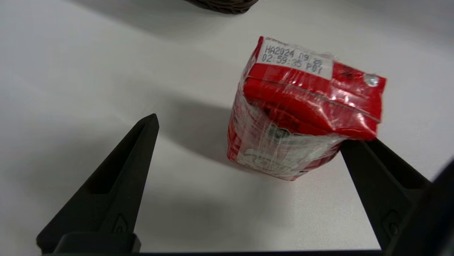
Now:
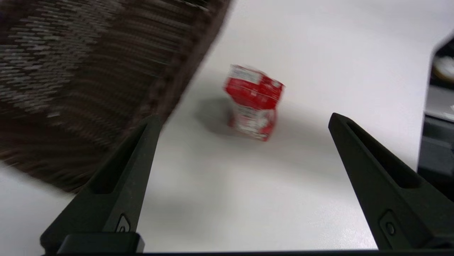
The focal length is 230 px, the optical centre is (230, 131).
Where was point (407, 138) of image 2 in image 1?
out of view
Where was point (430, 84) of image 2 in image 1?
out of view
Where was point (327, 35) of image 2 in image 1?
out of view
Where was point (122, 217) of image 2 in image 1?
on the gripper
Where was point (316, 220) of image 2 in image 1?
out of view
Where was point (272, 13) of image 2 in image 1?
out of view
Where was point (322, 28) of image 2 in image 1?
out of view
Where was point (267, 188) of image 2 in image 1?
[400, 57]
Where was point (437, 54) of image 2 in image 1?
out of view
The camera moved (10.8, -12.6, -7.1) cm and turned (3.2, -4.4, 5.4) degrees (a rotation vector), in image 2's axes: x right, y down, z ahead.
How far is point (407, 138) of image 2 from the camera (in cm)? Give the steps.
Same point in image 1: out of view, so can't triangulate
Estimated depth: about 25.2 cm
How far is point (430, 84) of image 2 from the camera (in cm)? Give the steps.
Same point in image 1: out of view, so can't triangulate
Estimated depth: about 30.8 cm
